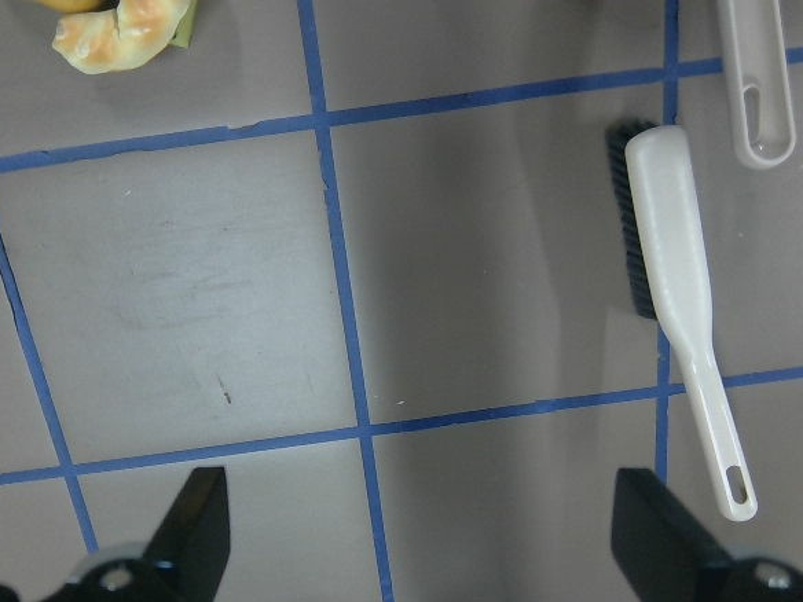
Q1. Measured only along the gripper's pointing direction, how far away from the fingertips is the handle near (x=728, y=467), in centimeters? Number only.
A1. 27.1

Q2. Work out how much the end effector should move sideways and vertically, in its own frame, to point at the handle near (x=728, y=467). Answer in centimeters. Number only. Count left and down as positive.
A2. [-22.6, 11.5]

